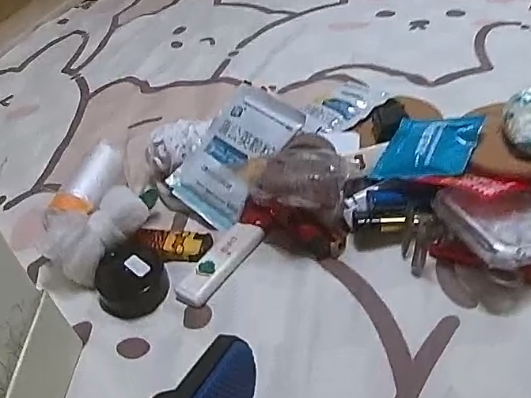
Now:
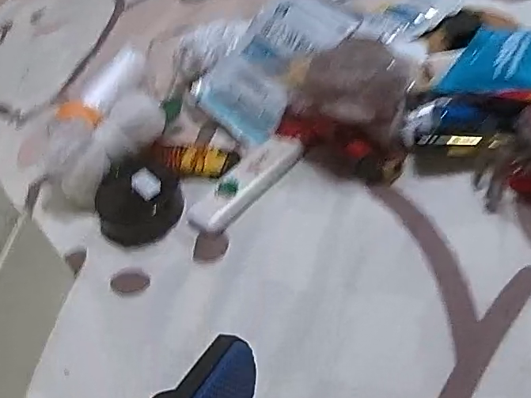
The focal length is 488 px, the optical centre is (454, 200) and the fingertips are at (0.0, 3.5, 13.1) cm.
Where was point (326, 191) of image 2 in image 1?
[286, 266]
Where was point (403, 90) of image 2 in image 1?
[342, 182]
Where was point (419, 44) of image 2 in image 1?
[353, 134]
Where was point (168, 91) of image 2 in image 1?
[143, 181]
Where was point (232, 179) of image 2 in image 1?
[209, 259]
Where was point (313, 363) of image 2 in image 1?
out of view
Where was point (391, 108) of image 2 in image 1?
[333, 198]
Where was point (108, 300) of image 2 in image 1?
[116, 362]
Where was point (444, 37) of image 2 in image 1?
[373, 127]
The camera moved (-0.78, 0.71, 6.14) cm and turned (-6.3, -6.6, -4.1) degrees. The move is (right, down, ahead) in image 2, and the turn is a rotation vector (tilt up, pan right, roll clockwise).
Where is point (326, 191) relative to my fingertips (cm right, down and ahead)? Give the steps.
In image 1: (286, 266)
Lens distortion: too large to triangulate
Depth: about 23.4 cm
Right of the camera: about -6.3 cm
Down from the camera: about -0.4 cm
Offset = (right, down, depth) - fingertips = (-6.3, -0.4, 23.4) - (0.0, 3.5, 13.1) = (-6.3, -3.9, 10.3) cm
Would closing now pinch that exact spot? no
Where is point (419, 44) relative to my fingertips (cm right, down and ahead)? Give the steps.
In image 1: (353, 134)
Lens distortion: too large to triangulate
Depth: about 30.1 cm
Right of the camera: about -2.3 cm
Down from the camera: about -10.0 cm
Offset = (right, down, depth) - fingertips = (-2.3, -10.0, 30.1) - (0.0, 3.5, 13.1) = (-2.3, -13.5, 17.0) cm
Would closing now pinch that exact spot? no
